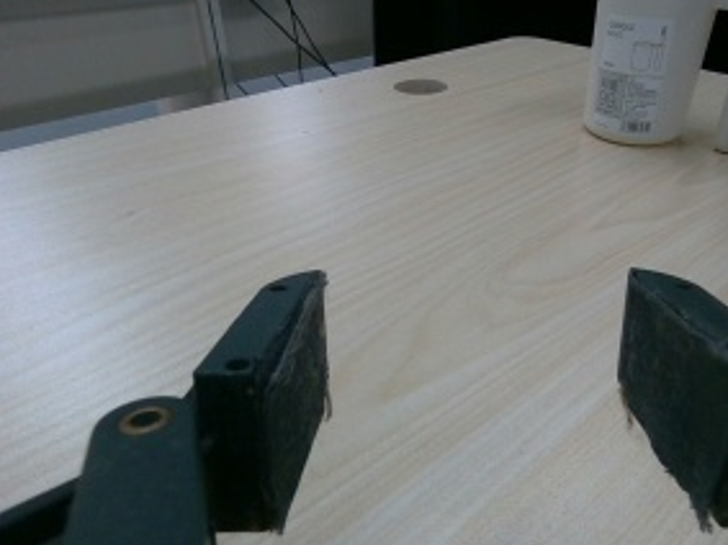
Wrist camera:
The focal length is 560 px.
Distance of the spot at (353,19) relative to the spot at (567,338)? Answer in inches. Roughly is fine. Spell it out.
Answer:
Sixty-nine inches.
How far apart, point to point, are the spot at (173,376) and the spot at (243,518)? Answer in inches. Roughly is fine. Spell it out.
Answer:
Six inches.
Identify whichever of the spot at (173,376) and the spot at (353,19) lies farther from the camera.
Answer:
The spot at (353,19).
What's the camera depth reading for the spot at (160,98)? Answer in inches. Roughly is fine. Spell it out.
Answer:
Sixty-two inches.
Is the spot at (567,338) less than 20 inches out from the lens?
Answer:
Yes.
